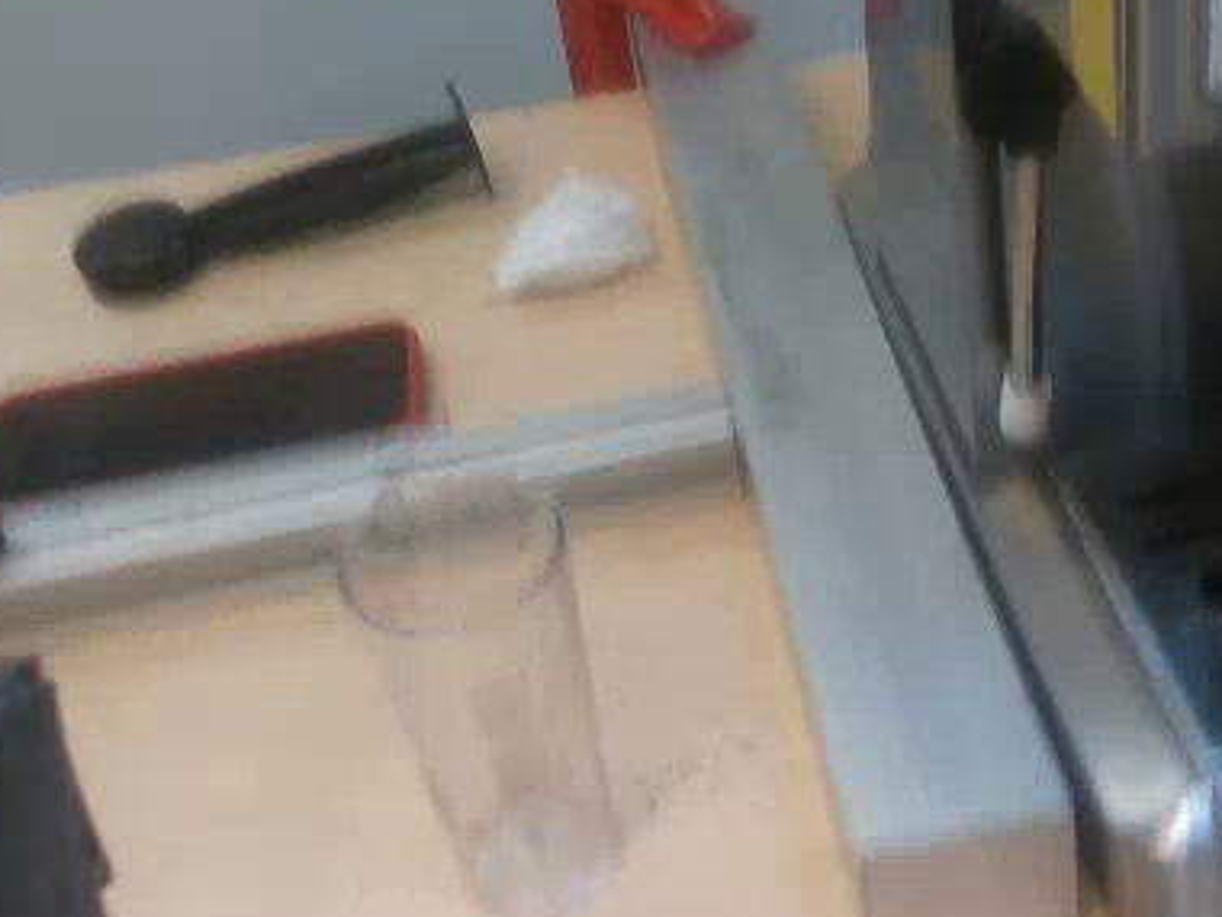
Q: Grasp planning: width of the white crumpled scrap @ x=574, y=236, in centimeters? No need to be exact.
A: 5
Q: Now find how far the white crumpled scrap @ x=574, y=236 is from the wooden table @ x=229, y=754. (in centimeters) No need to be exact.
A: 24
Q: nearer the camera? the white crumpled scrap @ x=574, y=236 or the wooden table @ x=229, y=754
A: wooden table
